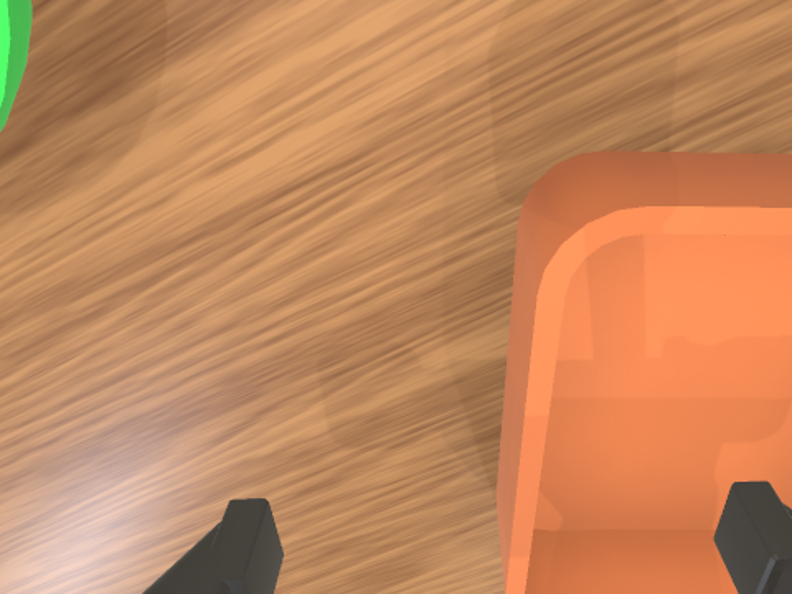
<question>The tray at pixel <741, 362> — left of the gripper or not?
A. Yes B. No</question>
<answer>B</answer>
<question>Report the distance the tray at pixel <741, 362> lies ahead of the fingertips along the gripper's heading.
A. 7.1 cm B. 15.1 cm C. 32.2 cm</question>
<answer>A</answer>
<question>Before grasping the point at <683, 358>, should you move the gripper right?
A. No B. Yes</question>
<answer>B</answer>
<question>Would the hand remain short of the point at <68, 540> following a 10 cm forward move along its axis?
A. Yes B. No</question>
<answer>B</answer>
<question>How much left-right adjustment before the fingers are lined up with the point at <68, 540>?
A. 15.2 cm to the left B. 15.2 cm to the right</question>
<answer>A</answer>
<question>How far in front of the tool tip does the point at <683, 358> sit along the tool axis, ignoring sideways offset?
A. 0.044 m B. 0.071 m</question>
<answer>B</answer>
